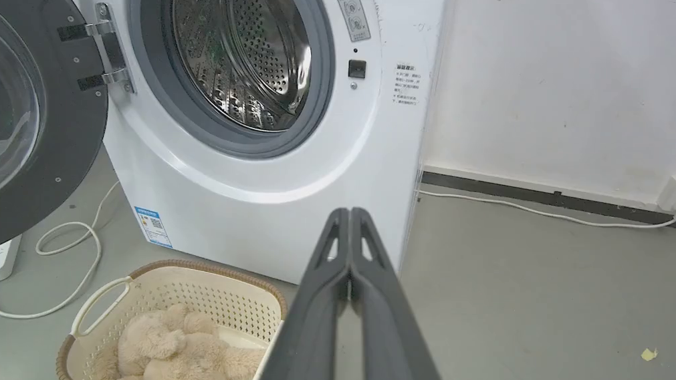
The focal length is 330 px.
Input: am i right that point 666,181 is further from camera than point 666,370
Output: Yep.
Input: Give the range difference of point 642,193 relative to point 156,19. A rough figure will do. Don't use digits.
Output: Three hundred forty-one millimetres.
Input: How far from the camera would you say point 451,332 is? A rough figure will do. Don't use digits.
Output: Six hundred forty-four millimetres.
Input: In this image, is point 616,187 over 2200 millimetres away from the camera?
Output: Nope.
